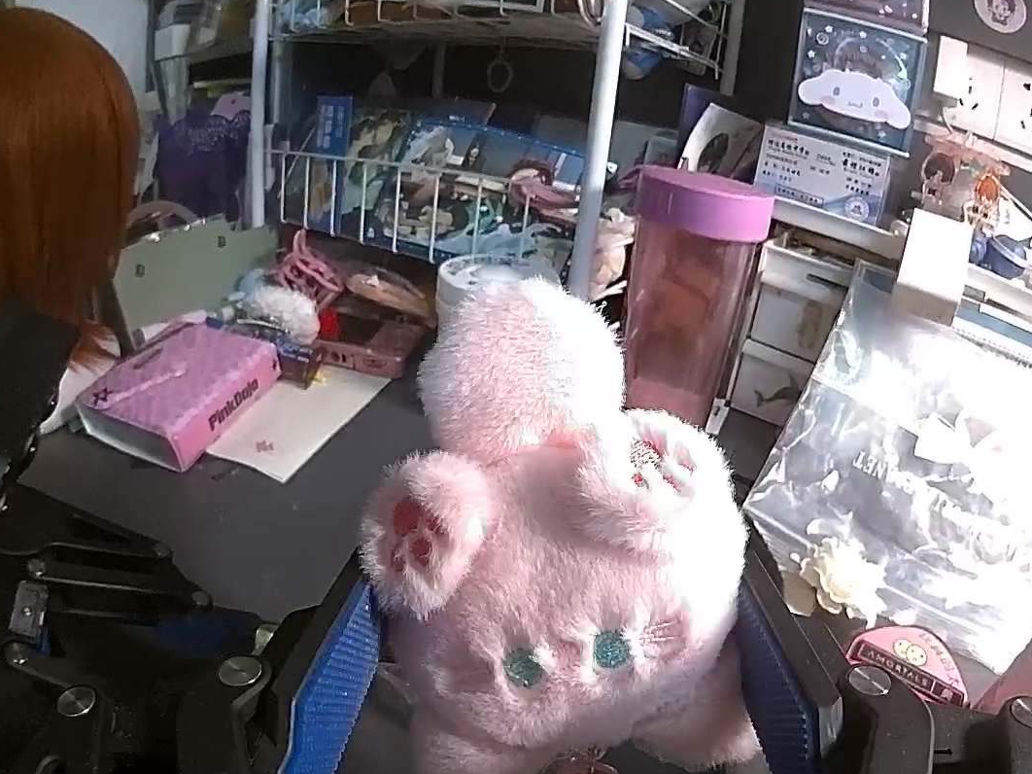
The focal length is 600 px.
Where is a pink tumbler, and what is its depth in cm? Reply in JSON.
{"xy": [703, 229], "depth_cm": 26.6}
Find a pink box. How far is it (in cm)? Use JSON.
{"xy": [173, 396], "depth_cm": 30.1}
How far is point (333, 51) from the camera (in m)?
0.499
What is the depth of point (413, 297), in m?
0.446
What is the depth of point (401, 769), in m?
0.177
